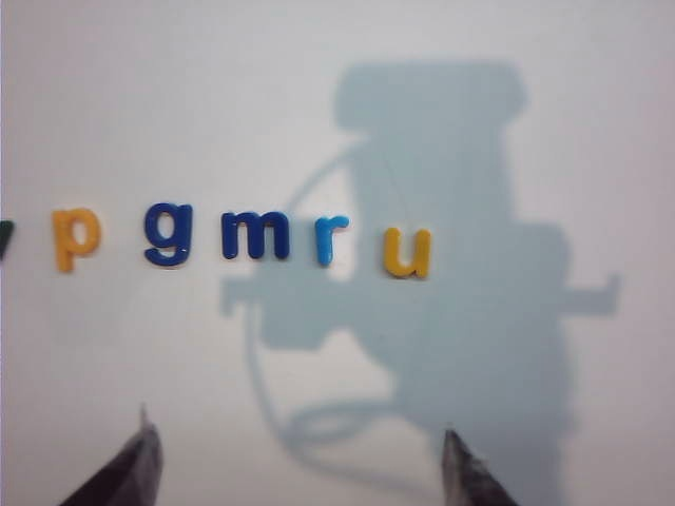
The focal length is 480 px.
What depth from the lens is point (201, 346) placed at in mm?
252

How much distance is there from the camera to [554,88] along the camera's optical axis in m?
0.224

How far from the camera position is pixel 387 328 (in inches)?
9.51

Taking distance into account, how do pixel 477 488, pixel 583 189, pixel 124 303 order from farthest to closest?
pixel 124 303, pixel 583 189, pixel 477 488

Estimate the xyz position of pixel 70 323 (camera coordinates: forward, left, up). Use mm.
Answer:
(258, 146, -38)

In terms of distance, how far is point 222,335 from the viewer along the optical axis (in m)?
0.250

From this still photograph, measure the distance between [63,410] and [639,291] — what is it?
30.2 cm

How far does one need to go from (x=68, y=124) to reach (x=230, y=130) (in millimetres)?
86

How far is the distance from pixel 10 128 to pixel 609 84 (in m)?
0.299

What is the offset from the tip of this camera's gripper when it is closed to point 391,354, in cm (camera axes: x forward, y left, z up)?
(14.7, -3.3, -1.5)

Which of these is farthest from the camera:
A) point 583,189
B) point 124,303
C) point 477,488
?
point 124,303

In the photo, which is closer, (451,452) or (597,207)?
(451,452)

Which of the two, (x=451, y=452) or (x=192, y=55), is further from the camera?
(x=192, y=55)

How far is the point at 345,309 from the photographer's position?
0.797 feet

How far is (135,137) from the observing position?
24.6cm

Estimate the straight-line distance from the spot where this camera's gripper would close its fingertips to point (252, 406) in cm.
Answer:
16.7

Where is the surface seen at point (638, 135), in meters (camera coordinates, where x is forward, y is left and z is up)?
(0.222, -0.136, 0.054)

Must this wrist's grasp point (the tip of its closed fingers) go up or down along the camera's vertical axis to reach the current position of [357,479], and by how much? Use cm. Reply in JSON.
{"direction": "down", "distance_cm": 8.1}

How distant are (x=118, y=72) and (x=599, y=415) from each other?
294 millimetres

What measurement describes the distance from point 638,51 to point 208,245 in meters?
0.224

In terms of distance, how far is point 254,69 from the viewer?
0.779 ft

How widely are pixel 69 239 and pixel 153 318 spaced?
60 mm

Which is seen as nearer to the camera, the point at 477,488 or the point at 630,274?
the point at 477,488

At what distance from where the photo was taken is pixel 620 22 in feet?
0.718

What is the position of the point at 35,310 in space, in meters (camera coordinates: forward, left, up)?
(0.260, 0.166, -0.032)

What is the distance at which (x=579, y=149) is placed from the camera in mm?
225

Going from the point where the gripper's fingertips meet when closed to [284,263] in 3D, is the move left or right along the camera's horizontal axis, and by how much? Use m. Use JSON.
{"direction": "left", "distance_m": 0.021}
